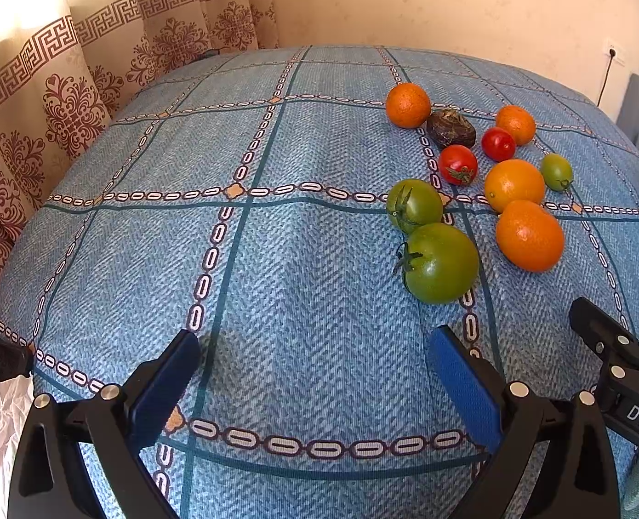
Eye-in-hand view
Q1. Which is farther away in this picture, the surface at column 398, row 191 or the surface at column 215, row 441? Format: JSON
A1. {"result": "surface at column 398, row 191"}

Q2. Compare the surface at column 208, row 129 with the surface at column 316, row 461: which one is closer to the camera? Format: JSON
A2. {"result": "surface at column 316, row 461"}

Q3. Check whether the distance from the camera to the surface at column 511, row 372 is below 20 centimeters. Format: JSON
A3. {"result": true}

Q4. What depth would a depth sensor at the camera report for the surface at column 253, row 458, in centimeters? Format: JSON
A4. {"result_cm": 8.6}

Q5. What depth does the camera see the surface at column 168, row 409 at, in centimeters? Format: JSON
A5. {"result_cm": 7.5}

